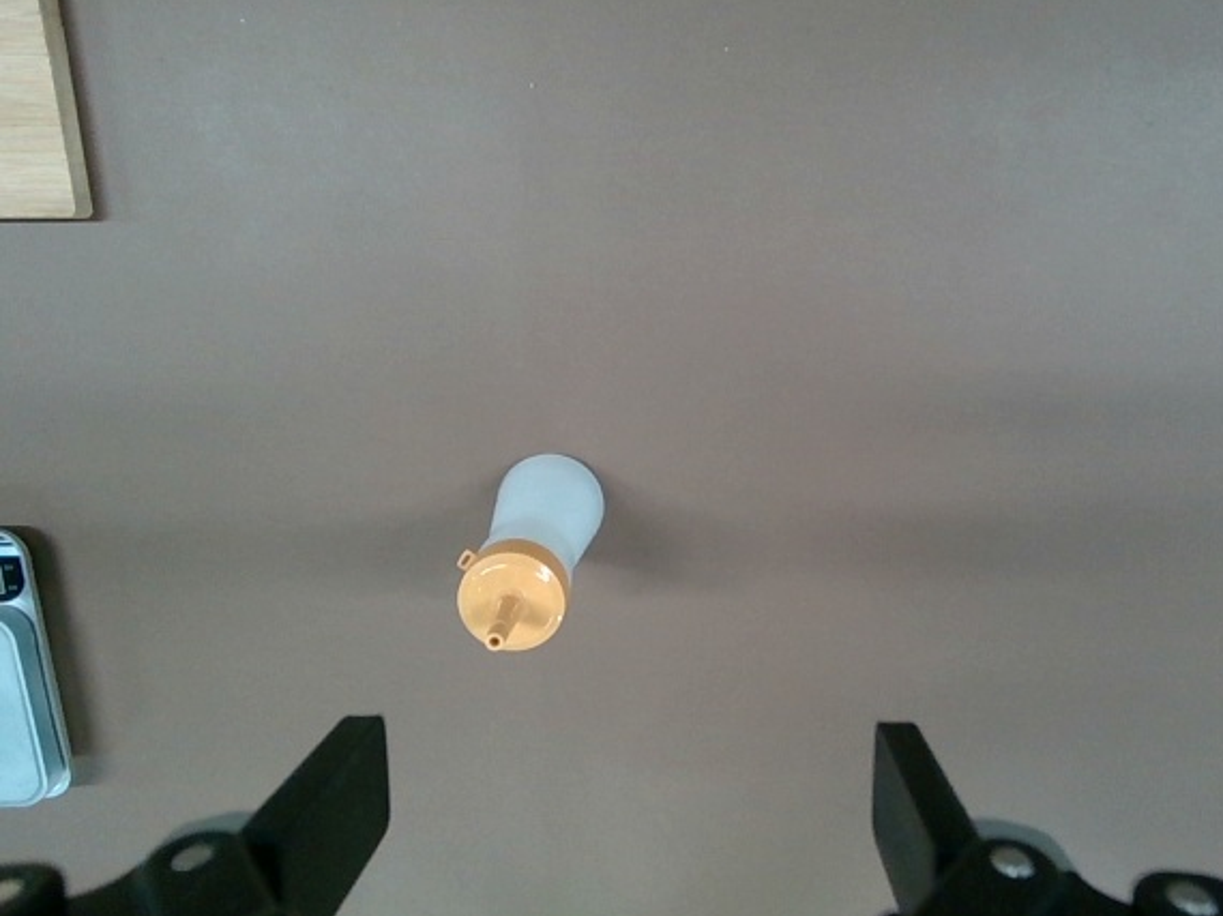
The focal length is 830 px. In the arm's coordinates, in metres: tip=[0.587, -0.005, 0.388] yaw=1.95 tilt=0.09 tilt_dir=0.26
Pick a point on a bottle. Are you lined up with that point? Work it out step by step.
Bottle: pixel (524, 560)
Where the gripper would land: (675, 404)
Error right in the picture ~ -0.070 m
Error up in the picture ~ -0.049 m
Picture right, in the arm's axes = (cos(yaw), sin(yaw)) = (cos(1.95), sin(1.95)) = (-0.370, 0.929)
Picture up, in the arm's axes = (-sin(yaw), cos(yaw)) = (-0.929, -0.370)
Move = error right * picture right + error up * picture up = -0.070 * (-0.370, 0.929) + (-0.049) * (-0.929, -0.370) = (0.071, -0.047) m
Target = tip + move = (0.587, -0.005) + (0.071, -0.047) = (0.658, -0.052) m
Distance to move = sqrt(0.071**2 + (-0.047)**2) = 0.085 m
Lined up (within 0.02 m)? 0.085 >= 0.02, so no
